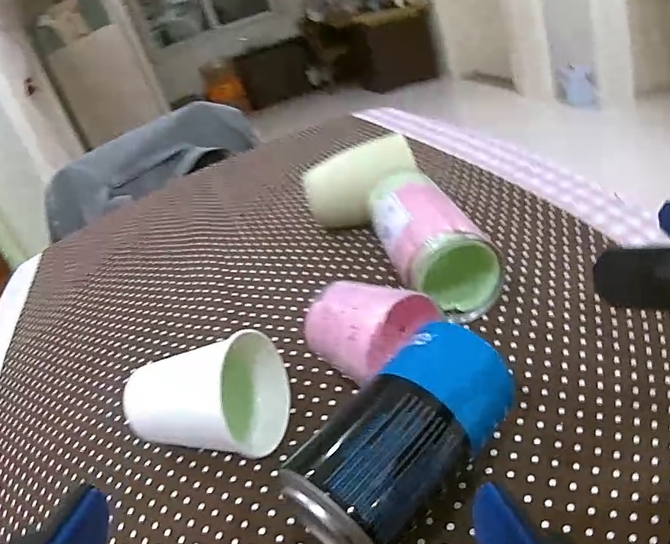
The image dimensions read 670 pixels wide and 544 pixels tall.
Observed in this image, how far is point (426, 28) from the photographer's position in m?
3.618

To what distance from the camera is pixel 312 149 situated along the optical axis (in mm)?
708

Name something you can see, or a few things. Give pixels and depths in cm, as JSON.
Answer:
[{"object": "blue-banded cup", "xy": [400, 442], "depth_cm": 18.2}, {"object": "pale cup", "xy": [356, 181], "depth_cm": 42.2}, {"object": "pink-and-green tumbler", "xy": [437, 243], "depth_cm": 29.3}, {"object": "white cup", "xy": [207, 398], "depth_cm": 23.1}, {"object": "pink cup", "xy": [361, 322], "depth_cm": 25.6}]

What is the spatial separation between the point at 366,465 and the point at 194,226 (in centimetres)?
46.6

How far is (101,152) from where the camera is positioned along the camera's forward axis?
3.148ft

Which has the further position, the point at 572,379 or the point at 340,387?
the point at 340,387

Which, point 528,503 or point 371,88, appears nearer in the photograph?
point 528,503

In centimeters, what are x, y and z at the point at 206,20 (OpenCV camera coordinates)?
(-123.4, -269.0, 427.3)

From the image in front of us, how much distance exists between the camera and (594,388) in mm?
243

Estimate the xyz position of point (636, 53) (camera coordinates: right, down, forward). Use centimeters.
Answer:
(211.3, -162.5, 252.8)

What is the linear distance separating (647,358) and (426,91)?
3.761 m

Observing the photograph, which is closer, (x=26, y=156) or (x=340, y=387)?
(x=340, y=387)

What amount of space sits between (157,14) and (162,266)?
4731 mm

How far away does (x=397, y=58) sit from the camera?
3.673 meters

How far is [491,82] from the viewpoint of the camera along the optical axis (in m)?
3.551

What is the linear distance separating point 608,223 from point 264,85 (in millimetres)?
4523

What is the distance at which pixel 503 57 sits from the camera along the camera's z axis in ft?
11.054

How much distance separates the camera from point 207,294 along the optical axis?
0.436 meters
